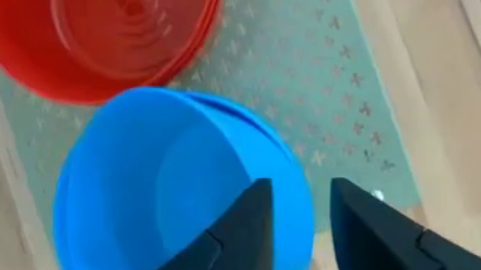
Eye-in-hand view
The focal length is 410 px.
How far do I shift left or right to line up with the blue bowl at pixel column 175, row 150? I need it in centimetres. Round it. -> 6 cm to the left, approximately.
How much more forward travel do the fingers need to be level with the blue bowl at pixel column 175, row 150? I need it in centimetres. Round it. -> The blue bowl at pixel column 175, row 150 is 9 cm ahead.
